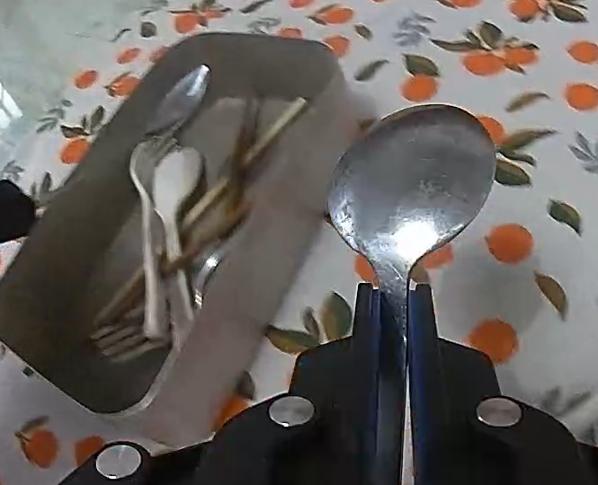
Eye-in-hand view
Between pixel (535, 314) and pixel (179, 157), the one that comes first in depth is pixel (535, 314).
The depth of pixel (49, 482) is 25.1 centimetres.
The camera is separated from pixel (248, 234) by 22.8 centimetres.
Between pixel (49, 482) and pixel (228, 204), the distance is 18.3 centimetres.
